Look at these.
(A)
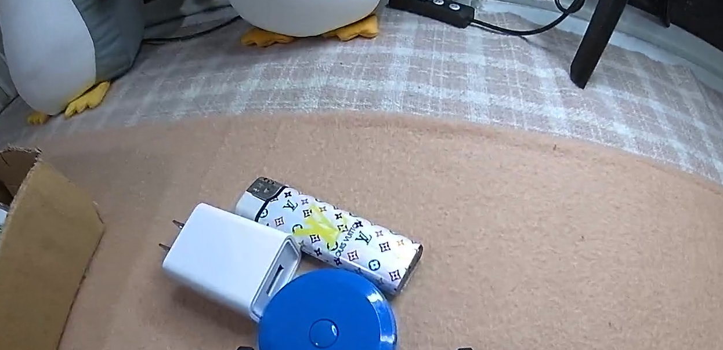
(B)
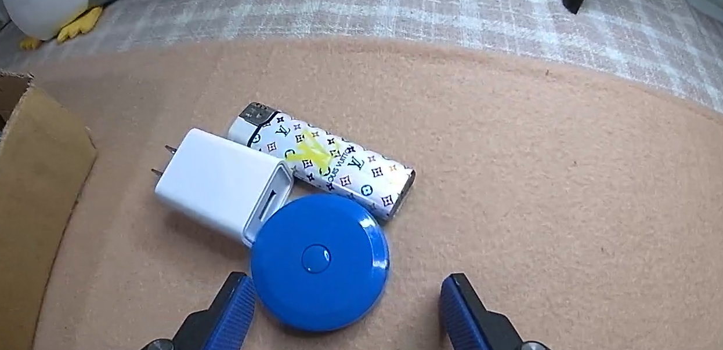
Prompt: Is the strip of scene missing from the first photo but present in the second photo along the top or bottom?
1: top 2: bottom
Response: 2: bottom

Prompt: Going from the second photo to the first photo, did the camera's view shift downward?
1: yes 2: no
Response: 2: no

